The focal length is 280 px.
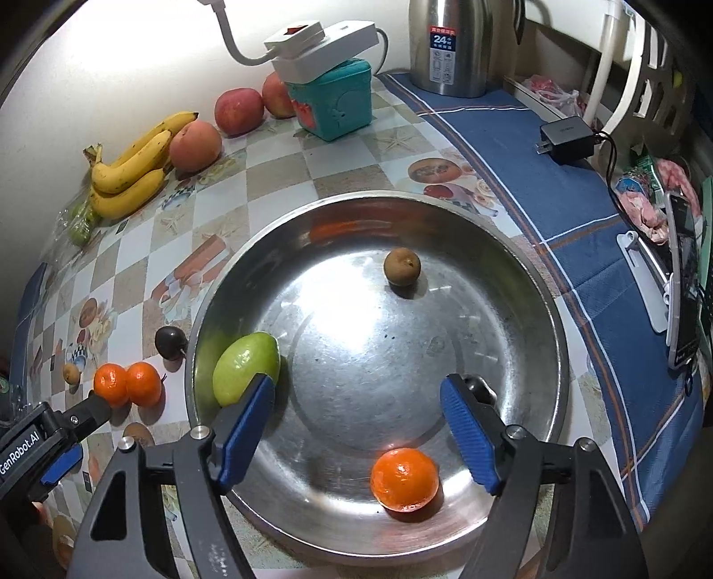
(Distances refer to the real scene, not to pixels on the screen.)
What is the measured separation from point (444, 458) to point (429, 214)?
0.16m

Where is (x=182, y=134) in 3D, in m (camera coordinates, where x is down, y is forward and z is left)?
(-0.217, 0.242, 0.217)

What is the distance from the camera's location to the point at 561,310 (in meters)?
0.16

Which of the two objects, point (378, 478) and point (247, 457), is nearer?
point (247, 457)

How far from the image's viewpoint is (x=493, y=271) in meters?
0.17

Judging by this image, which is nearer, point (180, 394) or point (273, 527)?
point (273, 527)

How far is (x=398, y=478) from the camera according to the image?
11.3 centimetres

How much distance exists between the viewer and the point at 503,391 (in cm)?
14.8

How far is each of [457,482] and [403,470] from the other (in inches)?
1.88

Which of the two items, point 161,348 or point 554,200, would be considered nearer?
point 161,348

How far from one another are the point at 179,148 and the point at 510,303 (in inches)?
14.88

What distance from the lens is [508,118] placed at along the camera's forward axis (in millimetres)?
266

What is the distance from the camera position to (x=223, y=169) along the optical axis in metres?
0.27

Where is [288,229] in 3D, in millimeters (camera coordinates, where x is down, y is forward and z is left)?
(-54, 183, 47)

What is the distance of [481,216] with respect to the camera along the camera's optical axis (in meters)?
0.20

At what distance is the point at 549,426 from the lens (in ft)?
0.36

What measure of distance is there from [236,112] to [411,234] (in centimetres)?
29.4

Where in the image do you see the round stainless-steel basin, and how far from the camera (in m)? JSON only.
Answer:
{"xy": [512, 267], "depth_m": 0.153}
